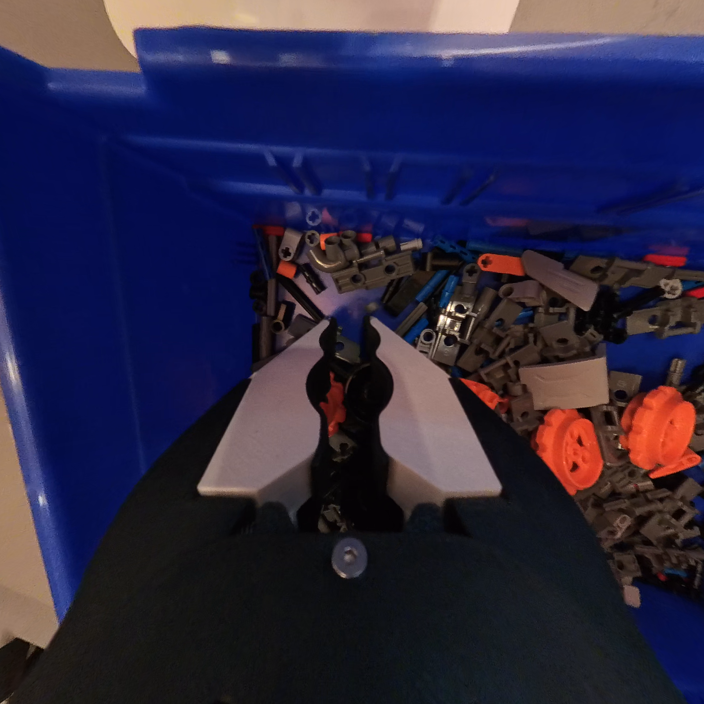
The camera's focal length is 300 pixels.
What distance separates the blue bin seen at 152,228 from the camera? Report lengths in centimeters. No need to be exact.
9
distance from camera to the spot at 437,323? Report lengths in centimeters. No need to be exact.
14
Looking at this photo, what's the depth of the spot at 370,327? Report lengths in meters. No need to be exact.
0.12
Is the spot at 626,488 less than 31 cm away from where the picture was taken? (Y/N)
Y
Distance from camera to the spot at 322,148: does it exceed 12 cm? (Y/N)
N
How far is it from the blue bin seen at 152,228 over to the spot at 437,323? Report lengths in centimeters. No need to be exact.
12
